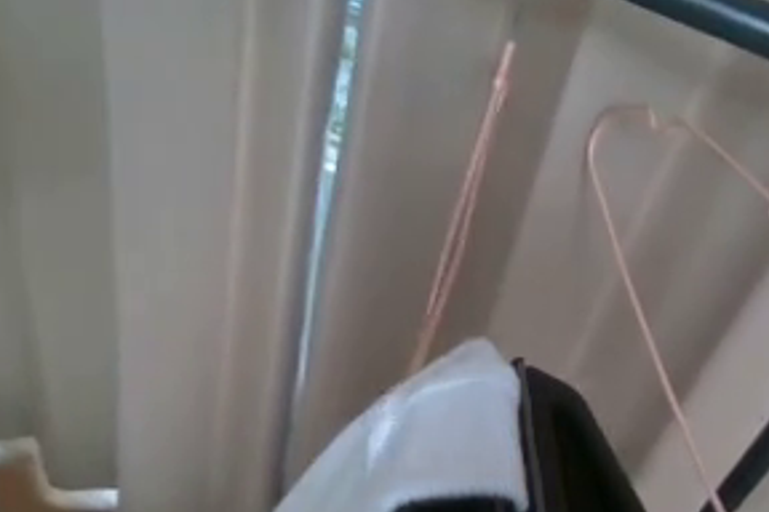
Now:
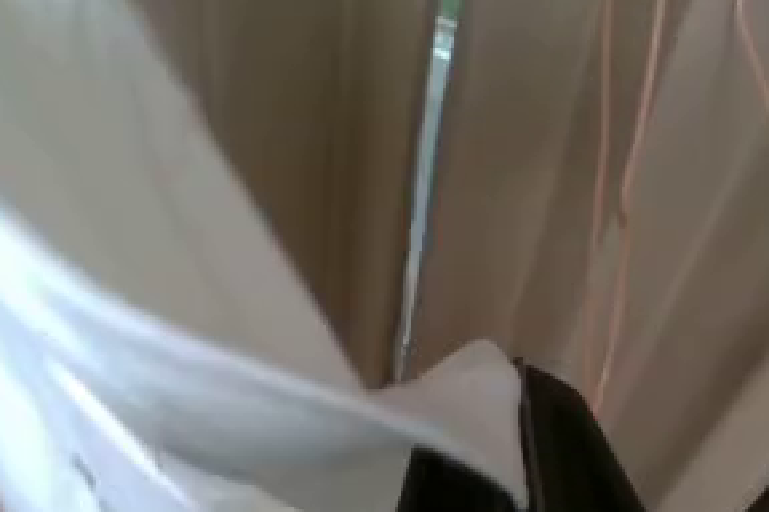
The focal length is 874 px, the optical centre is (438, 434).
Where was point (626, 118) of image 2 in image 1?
[495, 247]
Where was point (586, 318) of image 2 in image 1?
hidden
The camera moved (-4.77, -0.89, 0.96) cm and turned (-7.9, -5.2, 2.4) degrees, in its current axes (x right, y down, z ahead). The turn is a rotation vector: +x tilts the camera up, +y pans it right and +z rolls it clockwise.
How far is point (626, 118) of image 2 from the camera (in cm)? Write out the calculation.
In image 1: (495, 247)
Lens distortion: small
Corrected for the turn = (495, 247) rotated by (7.9, 5.2, -2.4) degrees = (569, 110)
Shift in x = 569 − 626 = -57 px
Pixels from centre = 569 − 438 = 131 px
Depth = (focal length × move right − pixels from centre × move ahead) ÷ shift = (874 × (-4.77) − 131 × 0.96) ÷ (-57) = (-4168.98 − 125.76) ÷ (-57) = -4294.74 ÷ (-57) = 75.3 cm
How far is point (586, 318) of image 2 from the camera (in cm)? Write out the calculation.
In image 1: hidden, so can't triangulate
Estimated depth ≈ 92.0 cm
